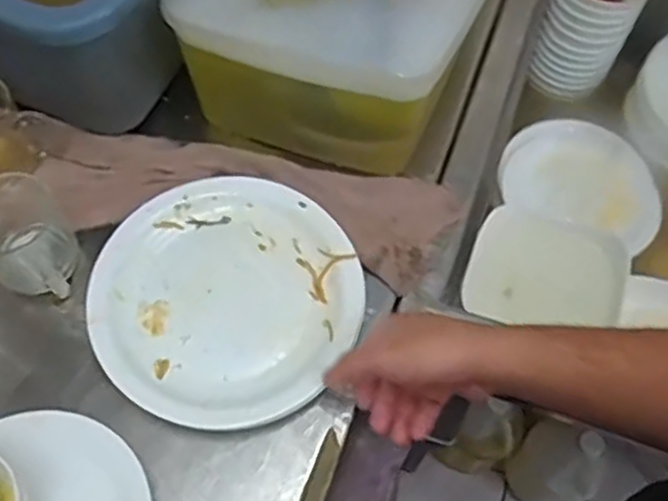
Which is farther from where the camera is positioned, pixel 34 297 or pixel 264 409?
pixel 34 297

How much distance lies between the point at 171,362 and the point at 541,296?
373 millimetres

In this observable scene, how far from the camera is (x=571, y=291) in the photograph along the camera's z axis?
714 mm

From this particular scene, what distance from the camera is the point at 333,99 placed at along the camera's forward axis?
1.946 feet

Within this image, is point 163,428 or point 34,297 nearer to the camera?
point 163,428

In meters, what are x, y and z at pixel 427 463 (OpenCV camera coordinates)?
(0.184, 0.417, 1.382)

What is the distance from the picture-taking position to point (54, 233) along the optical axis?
0.625 m

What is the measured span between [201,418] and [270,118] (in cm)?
27.7

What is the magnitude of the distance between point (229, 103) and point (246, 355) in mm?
238

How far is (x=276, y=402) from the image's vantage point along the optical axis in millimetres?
561

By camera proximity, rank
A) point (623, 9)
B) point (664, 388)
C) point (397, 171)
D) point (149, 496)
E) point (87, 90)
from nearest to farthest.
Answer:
point (664, 388), point (149, 496), point (87, 90), point (397, 171), point (623, 9)

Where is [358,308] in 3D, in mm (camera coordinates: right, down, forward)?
(21, 50, 605)

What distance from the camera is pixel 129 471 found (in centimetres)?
53.6

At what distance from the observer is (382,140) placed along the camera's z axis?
2.099 feet

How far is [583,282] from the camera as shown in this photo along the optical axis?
2.346ft

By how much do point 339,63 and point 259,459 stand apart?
0.321 meters

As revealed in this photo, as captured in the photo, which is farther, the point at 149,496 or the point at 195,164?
the point at 195,164

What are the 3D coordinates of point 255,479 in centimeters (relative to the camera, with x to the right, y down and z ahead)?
(-6.2, 18.0, 55.0)

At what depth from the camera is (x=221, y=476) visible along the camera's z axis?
1.811 ft

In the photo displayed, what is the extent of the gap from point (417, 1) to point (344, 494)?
53.9 cm

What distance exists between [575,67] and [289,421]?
0.645 m

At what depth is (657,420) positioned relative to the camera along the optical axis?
0.434m

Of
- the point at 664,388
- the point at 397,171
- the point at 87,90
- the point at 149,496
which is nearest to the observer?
the point at 664,388
